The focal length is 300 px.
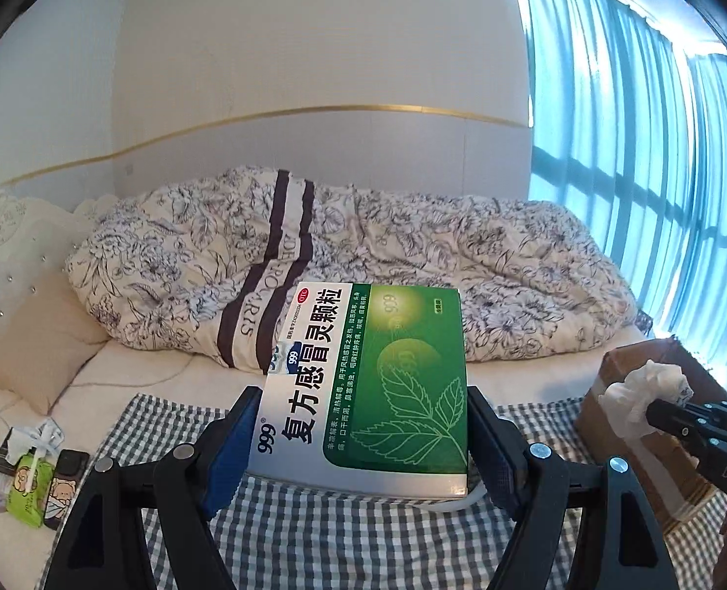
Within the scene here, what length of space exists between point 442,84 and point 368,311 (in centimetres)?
125.7

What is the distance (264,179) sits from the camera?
2.604ft

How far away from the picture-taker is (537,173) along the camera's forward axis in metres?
1.177

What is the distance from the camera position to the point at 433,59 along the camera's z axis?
36.62 inches

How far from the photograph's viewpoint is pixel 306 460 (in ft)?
0.270

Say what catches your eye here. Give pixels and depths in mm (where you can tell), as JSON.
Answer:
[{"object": "checked cloth", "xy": [323, 539], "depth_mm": 249}, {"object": "cardboard box", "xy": [632, 367]}]

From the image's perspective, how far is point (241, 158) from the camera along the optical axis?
1088mm

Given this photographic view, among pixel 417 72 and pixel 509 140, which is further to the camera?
pixel 509 140

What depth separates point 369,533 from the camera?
10.27 inches

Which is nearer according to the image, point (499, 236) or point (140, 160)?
point (499, 236)

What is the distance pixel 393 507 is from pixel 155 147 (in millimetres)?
1570

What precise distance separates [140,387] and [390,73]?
1.299 m

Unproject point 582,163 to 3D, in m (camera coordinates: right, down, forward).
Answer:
(1.094, -0.679, 1.115)

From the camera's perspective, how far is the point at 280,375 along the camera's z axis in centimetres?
10.2

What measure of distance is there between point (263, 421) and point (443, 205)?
85.3 cm

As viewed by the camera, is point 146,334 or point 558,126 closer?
point 146,334

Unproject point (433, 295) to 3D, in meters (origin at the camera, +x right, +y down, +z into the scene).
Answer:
(0.029, 0.000, 0.123)

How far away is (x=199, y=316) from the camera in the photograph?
542 mm
